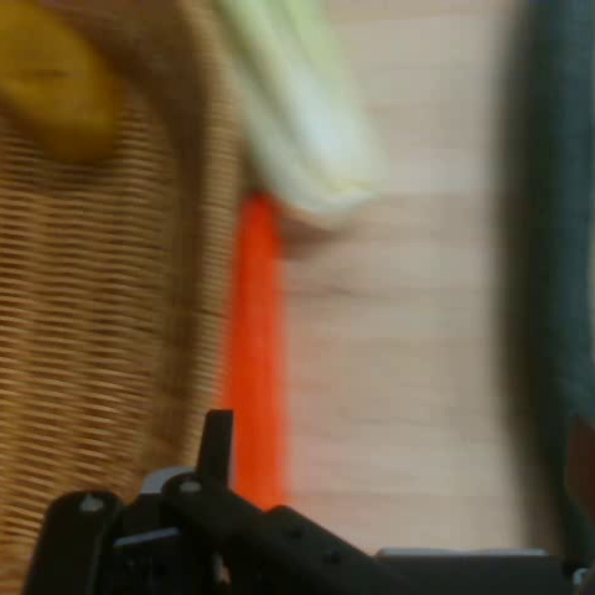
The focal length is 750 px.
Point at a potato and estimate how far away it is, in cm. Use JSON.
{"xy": [44, 71], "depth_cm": 36.5}
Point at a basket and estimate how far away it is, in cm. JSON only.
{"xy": [50, 294], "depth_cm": 38.6}
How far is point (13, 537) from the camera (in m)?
0.361
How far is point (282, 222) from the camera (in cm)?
38.5
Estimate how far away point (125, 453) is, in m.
0.362
